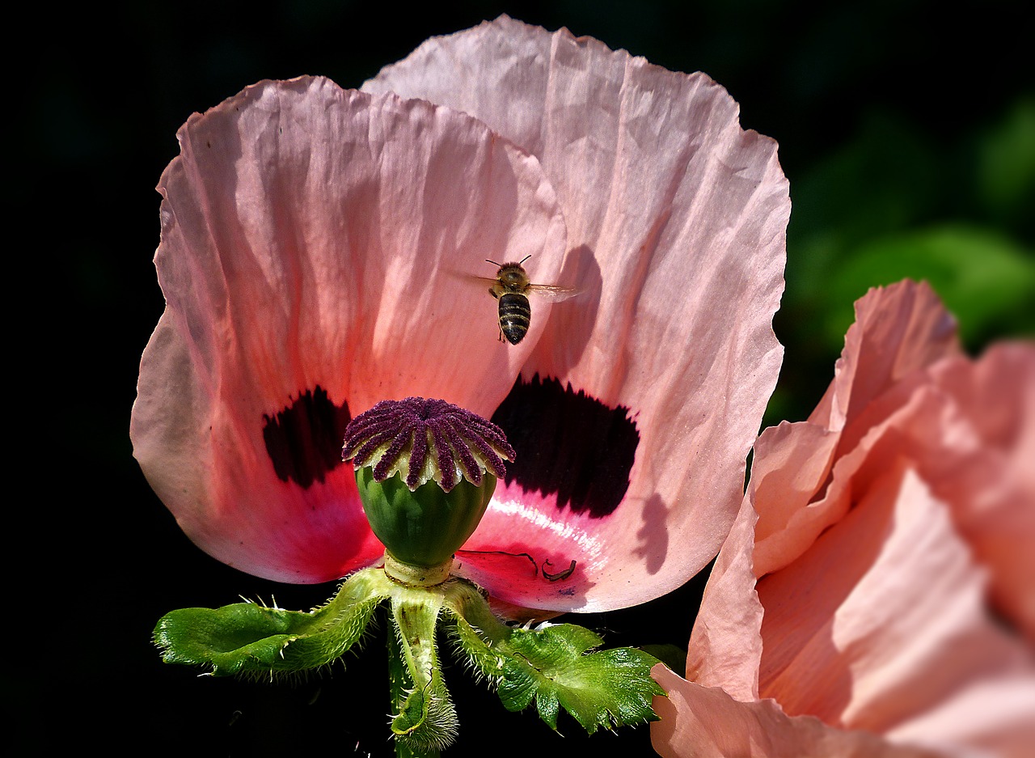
**I'm wondering whether the poppy seed capsule at x=424, y=474 is less wide than 0.01 m.**
Nope.

**Check the length of the crinkled pink petal at x=634, y=302. Report lengths in m. Roughly is fine.**
0.09 m.

**From this photo, how wide is the pink poppy flower at x=401, y=307, in m? Roughly is fine.**
0.11 m.

**distance from the crinkled pink petal at x=634, y=302 to the green seed pod at x=422, y=516, in m? Roughly is fine.**
0.05 m.

